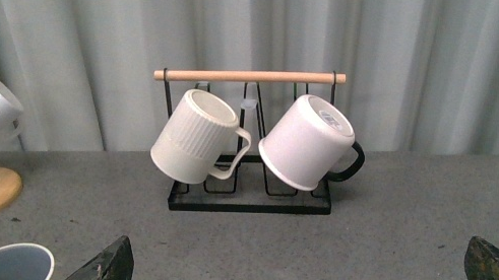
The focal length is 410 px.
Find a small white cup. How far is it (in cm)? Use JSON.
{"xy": [312, 135], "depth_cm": 46.5}
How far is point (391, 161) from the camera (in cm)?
68.6
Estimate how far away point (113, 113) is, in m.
0.68
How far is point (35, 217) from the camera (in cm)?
54.9
